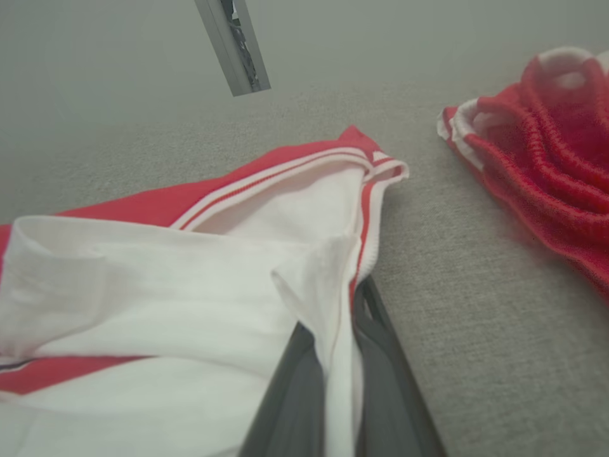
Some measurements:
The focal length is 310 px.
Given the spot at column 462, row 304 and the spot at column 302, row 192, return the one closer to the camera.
Weighing the spot at column 462, row 304 against the spot at column 302, row 192 for camera distance, the nearer is the spot at column 462, row 304.
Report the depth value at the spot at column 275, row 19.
Measured from the camera, the spot at column 275, row 19 is 53.3cm away.
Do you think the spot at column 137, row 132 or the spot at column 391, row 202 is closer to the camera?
For the spot at column 137, row 132 versus the spot at column 391, row 202, closer to the camera is the spot at column 391, row 202.
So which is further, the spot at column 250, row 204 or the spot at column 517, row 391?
Checking the spot at column 250, row 204 against the spot at column 517, row 391, the farther from the camera turns out to be the spot at column 250, row 204.
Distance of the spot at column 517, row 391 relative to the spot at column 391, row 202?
The spot at column 391, row 202 and the spot at column 517, row 391 are 8.8cm apart.
